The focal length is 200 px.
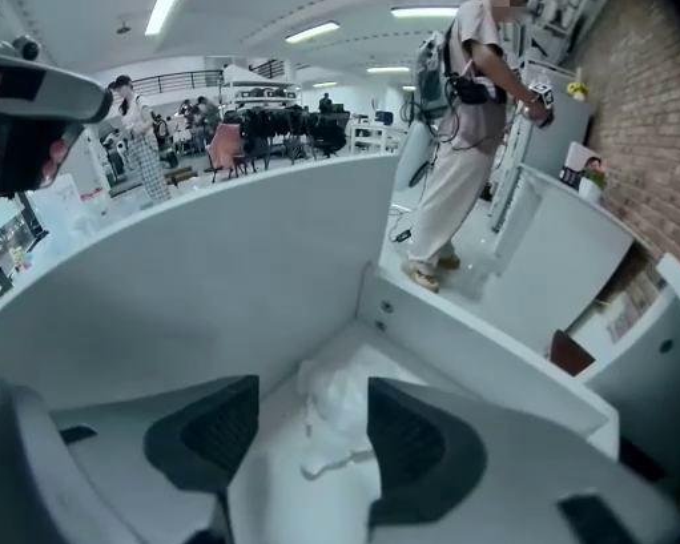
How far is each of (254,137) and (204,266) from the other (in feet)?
6.653

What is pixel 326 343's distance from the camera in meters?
0.213

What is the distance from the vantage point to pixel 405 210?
1949 mm

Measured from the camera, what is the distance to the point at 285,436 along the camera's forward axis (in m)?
0.134

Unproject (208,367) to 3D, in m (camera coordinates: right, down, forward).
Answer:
(-0.075, 0.056, 0.095)

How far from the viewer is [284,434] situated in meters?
0.136

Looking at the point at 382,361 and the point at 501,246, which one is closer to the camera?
the point at 382,361

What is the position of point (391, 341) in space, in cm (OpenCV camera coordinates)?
(6.0, 7.8, 22.2)

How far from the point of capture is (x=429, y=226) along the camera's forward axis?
0.934 metres

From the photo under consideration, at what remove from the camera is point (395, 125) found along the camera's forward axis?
2.718 meters

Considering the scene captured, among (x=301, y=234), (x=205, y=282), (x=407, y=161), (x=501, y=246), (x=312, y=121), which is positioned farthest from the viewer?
(x=312, y=121)

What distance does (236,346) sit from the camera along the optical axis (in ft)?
0.352

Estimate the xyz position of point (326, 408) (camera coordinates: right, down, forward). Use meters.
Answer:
(-0.009, 0.113, 0.146)

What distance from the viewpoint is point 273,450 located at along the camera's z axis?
0.124 metres

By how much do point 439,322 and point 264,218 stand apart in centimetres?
16.6

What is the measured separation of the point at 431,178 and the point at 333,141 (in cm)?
233.5

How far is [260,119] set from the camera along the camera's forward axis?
4.901ft

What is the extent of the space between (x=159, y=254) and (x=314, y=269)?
0.097 meters

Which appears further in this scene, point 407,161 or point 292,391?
point 407,161

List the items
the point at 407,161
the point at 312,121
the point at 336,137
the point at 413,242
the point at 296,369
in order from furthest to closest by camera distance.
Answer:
1. the point at 336,137
2. the point at 312,121
3. the point at 413,242
4. the point at 407,161
5. the point at 296,369

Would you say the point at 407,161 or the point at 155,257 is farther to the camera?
the point at 407,161

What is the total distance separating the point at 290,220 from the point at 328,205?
30 millimetres

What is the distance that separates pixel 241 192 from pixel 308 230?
0.162 ft
